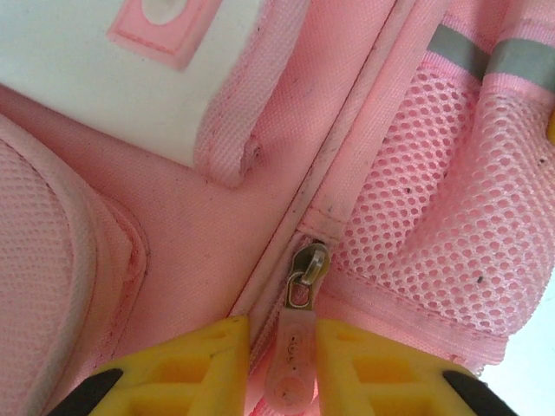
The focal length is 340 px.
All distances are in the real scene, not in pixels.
The distance of point column 468, row 332 from point column 354, row 80 is about 2.9 inches.
Measured from the camera, point column 468, row 332 is 3.5 inches away.
Looking through the camera, point column 130, row 340 is about 3.8 inches away.
The estimated depth of point column 354, row 80 from the camera is 3.5 inches.
